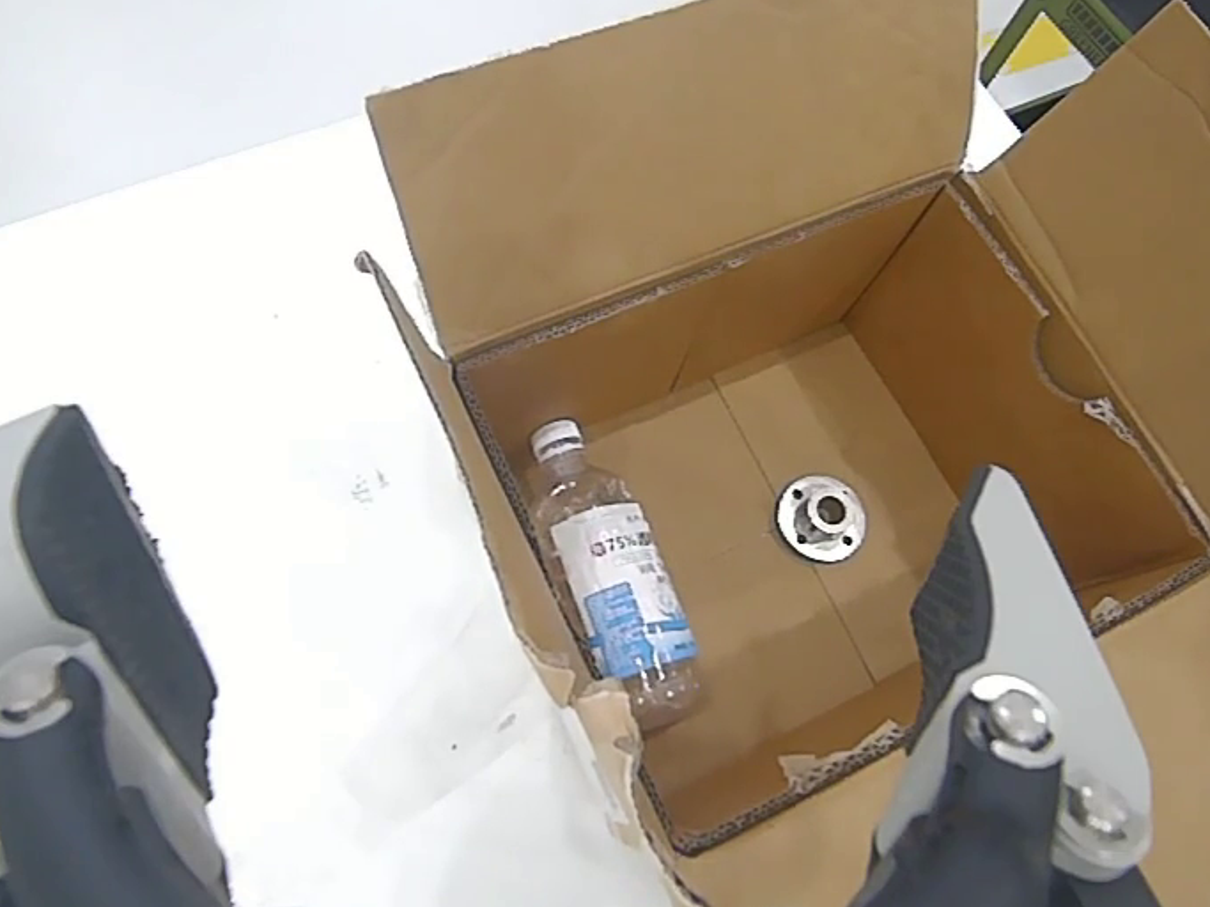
The flange is roughly 5.9 centimeters across.
Checking the flange against the bottle, the one with less depth is the bottle.
